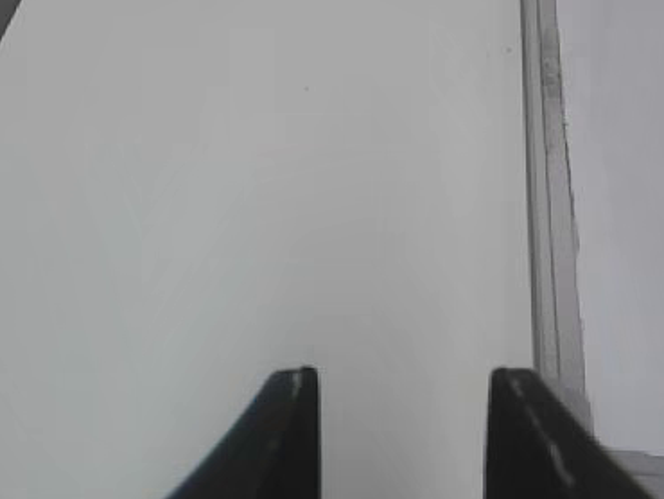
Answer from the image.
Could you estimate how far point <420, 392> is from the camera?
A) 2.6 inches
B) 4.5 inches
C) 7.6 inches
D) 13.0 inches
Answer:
D
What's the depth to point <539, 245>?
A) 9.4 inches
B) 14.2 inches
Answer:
B
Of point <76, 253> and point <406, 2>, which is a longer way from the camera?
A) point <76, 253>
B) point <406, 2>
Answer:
B
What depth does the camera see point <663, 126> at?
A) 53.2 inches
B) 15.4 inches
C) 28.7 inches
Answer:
B
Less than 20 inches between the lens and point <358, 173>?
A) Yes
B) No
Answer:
A
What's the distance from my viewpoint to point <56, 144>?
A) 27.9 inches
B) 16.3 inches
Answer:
B
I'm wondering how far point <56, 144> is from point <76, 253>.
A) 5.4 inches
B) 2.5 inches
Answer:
B
